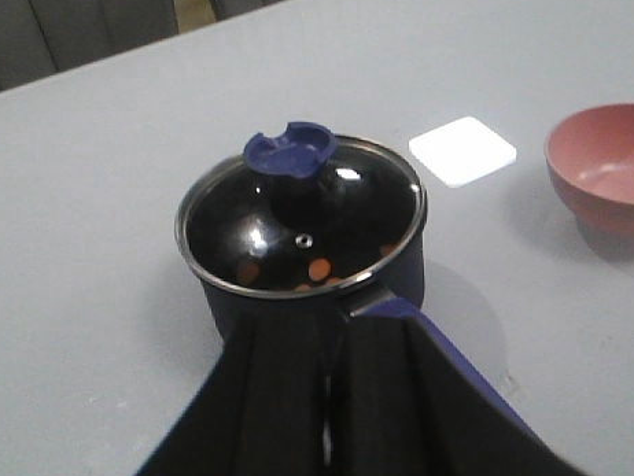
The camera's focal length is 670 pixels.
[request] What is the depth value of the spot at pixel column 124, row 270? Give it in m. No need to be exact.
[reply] 0.58 m.
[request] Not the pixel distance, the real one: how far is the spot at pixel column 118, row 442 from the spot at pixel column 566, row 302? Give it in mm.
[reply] 319 mm.
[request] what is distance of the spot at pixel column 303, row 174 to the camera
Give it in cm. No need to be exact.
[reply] 42 cm.
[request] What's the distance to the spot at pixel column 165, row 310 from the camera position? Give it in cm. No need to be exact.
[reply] 53 cm.
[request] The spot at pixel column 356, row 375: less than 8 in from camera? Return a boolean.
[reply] True
